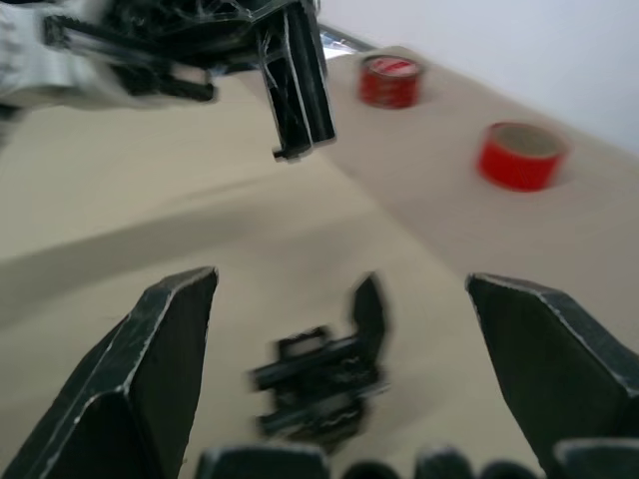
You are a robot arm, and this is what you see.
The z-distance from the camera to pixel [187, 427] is 3.0 inches.
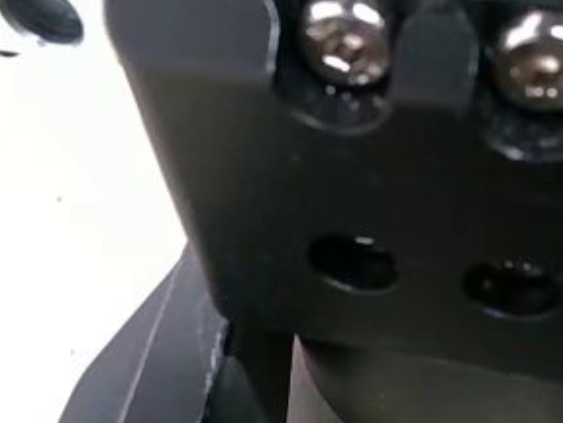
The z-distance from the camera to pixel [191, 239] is 2.2 inches.
